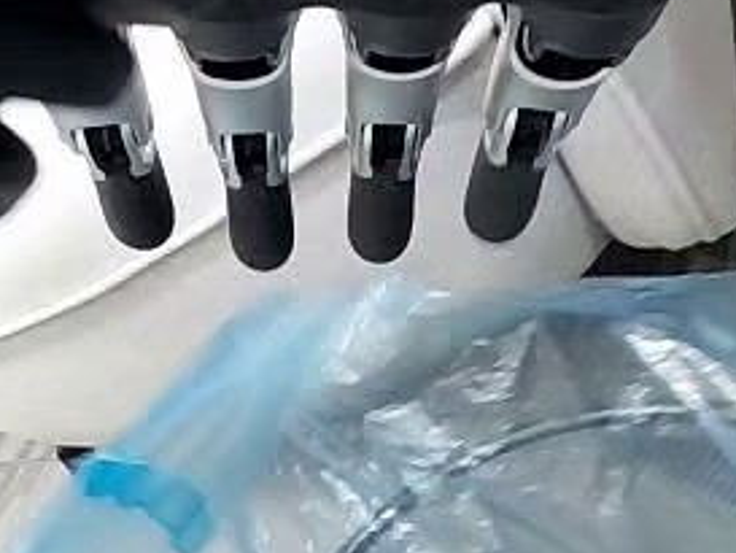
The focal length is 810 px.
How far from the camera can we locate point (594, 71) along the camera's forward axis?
0.116 m

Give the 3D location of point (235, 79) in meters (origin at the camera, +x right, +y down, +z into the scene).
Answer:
(-0.019, -0.029, 0.119)

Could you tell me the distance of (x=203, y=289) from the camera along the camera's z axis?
16.85 inches

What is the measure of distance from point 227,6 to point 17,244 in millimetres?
400

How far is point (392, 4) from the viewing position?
0.064m

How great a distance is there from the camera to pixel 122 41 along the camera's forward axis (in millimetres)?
61

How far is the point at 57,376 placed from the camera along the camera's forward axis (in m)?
0.528

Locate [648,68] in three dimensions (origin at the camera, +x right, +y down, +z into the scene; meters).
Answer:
(0.126, -0.093, 0.374)

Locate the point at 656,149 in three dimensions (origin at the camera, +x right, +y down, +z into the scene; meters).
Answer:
(0.133, -0.058, 0.382)

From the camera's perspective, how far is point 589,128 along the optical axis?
1.202ft

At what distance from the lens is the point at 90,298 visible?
44.6cm

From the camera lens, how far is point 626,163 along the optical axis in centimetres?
38.3

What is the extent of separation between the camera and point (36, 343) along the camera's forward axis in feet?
1.630
